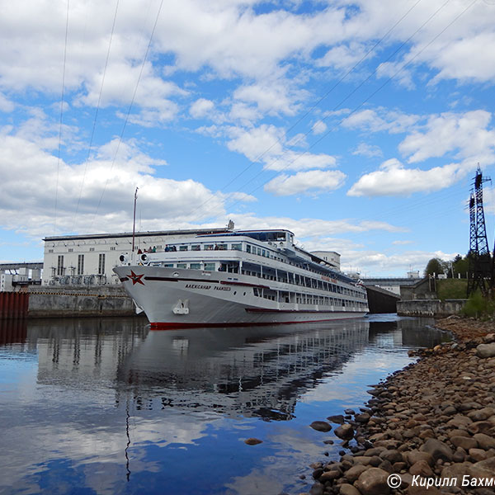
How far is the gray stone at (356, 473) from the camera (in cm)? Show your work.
Opposite edges: (346, 480), (365, 465)
True size: about 34.0 cm
Apparent size = sqrt((365 - 346)^2 + (480 - 465)^2) = 24 px
Focal length: about 430 px
Depth = focal length * true size / apparent size = 430 * 34.0 / 24 = 609.2 cm
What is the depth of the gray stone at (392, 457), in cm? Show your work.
Opposite edges: (380, 456), (402, 456)
True size: about 33.1 cm
Apparent size = 402 - 380 = 22 px
Depth = focal length * true size / apparent size = 430 * 33.1 / 22 = 647.0 cm
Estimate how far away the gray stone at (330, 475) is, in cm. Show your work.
Opposite edges: (319, 477), (342, 473)
True size: about 34.2 cm
Apparent size = sqrt((342 - 319)^2 + (477 - 473)^2) = 23 px
Depth = focal length * true size / apparent size = 430 * 34.2 / 23 = 639.4 cm
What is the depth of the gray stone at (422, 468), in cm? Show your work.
Opposite edges: (408, 471), (433, 471)
True size: about 33.1 cm
Apparent size = 433 - 408 = 25 px
Depth = focal length * true size / apparent size = 430 * 33.1 / 25 = 569.3 cm
